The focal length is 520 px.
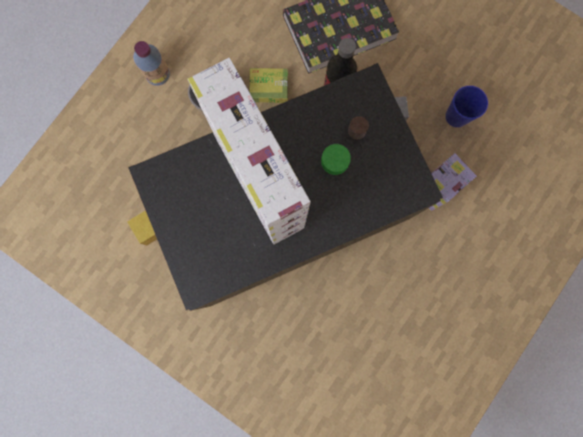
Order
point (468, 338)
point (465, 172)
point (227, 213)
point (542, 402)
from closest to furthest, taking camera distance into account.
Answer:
1. point (227, 213)
2. point (465, 172)
3. point (468, 338)
4. point (542, 402)

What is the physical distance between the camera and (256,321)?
3.564 ft

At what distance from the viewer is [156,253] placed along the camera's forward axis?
3.624ft

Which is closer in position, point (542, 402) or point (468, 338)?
point (468, 338)

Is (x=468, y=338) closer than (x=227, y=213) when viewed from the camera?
No

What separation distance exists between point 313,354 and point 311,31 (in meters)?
0.70

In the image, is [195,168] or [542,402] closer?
[195,168]

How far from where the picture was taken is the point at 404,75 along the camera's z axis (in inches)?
45.72

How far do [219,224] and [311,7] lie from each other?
0.57m

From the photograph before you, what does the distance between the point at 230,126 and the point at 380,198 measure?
13.97 inches

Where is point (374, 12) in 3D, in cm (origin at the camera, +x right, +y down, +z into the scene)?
(18.4, -45.6, 114.7)

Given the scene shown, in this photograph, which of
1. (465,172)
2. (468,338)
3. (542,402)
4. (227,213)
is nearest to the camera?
(227,213)

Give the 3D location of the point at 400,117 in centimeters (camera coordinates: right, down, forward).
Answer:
(19.0, -17.5, 90.3)

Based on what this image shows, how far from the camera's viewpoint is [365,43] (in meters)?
1.14

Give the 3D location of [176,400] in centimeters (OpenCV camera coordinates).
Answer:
(-38.1, 60.0, 171.3)

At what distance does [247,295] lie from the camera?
1094 mm

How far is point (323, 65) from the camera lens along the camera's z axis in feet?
3.78

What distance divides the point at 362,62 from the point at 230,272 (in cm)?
59.4

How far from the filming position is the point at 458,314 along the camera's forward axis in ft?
3.58

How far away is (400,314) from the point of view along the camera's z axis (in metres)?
1.09

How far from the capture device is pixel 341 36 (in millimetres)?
1139

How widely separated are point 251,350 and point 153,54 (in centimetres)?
64.2

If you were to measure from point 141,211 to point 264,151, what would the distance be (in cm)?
58.2
